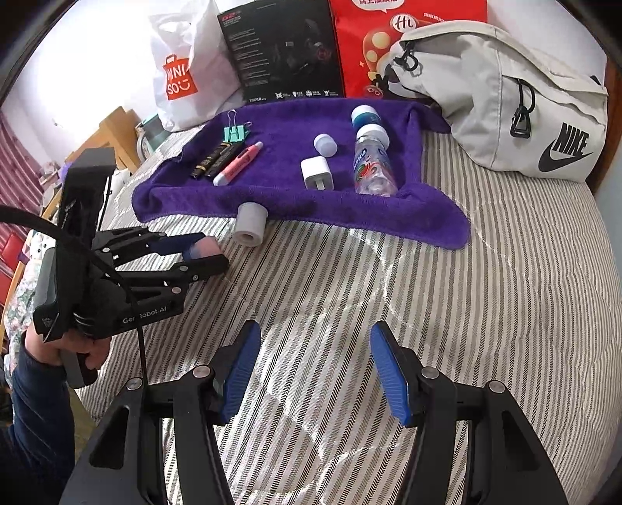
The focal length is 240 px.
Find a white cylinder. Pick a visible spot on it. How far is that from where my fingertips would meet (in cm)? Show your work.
Where the fingertips would meet: at (318, 329), depth: about 12.9 cm
White cylinder: at (249, 228), depth: about 19.8 cm
Forward = object depth - fingertip depth = 19.8 - 12.9 = 6.9 cm
Right of the fingertips: about -5.9 cm
Down from the fingertips: about -6.6 cm
Total distance = sqrt(forward^2 + right^2 + down^2) = sqrt(6.9^2 + (-5.9)^2 + (-6.6)^2) = 11.2 cm
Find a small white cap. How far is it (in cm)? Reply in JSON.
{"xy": [325, 144], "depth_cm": 24.4}
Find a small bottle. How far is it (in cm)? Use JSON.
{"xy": [372, 167], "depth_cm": 18.6}
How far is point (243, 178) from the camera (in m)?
0.27
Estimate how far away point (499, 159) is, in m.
0.19
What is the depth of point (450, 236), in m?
0.17
